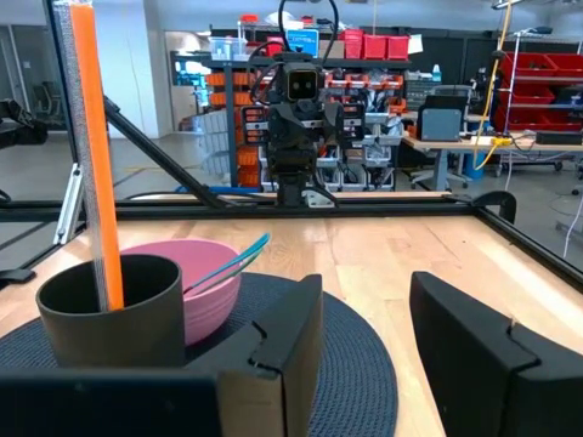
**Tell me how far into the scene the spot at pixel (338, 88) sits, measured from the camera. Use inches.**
approximately 89.0 in

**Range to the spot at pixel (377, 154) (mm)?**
approximately 2345 mm

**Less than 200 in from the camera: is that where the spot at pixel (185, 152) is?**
yes

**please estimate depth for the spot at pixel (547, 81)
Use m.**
approximately 4.268 m

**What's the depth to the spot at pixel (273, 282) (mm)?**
approximately 514 mm

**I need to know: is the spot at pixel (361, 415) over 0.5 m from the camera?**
no

